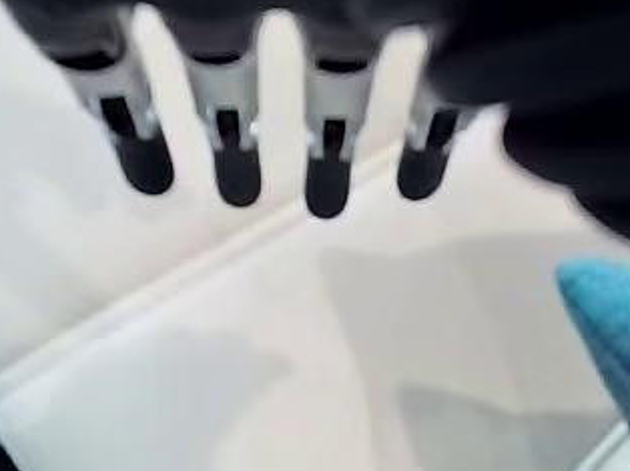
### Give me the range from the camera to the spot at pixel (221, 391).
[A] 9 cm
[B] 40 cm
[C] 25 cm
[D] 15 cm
[C] 25 cm

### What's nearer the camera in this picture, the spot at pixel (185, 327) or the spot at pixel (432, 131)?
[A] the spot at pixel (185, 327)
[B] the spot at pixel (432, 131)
[B] the spot at pixel (432, 131)

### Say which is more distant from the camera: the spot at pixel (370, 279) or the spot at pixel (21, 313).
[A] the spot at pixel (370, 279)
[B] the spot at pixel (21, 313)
[A] the spot at pixel (370, 279)

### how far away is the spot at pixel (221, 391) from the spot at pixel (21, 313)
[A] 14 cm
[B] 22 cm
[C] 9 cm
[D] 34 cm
[C] 9 cm

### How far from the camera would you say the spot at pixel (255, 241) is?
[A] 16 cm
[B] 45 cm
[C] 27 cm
[C] 27 cm

